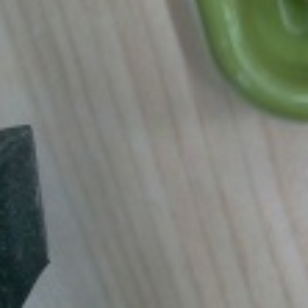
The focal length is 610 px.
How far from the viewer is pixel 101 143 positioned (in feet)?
0.527

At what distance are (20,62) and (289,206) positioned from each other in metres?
0.078

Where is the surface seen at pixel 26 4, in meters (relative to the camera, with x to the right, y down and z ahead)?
(-0.030, -0.037, 0.155)

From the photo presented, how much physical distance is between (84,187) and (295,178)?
55 millimetres

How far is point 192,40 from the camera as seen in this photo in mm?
150

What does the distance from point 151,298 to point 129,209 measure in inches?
1.03

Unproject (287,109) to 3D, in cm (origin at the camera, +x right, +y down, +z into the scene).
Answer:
(2.6, -0.9, 11.5)

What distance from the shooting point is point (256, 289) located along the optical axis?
166 millimetres

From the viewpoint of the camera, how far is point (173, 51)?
15.2cm

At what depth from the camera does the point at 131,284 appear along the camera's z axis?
169mm

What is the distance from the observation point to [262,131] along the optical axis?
15.3 cm

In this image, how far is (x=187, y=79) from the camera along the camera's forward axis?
153 mm

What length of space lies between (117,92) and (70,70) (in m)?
0.013

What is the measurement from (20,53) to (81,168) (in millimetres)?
32

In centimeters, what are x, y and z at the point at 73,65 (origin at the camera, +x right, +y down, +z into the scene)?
(-1.9, -2.2, 15.7)

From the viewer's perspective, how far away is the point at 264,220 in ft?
0.527

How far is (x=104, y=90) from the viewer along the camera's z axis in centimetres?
15.7

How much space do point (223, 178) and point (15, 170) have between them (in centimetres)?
8.0
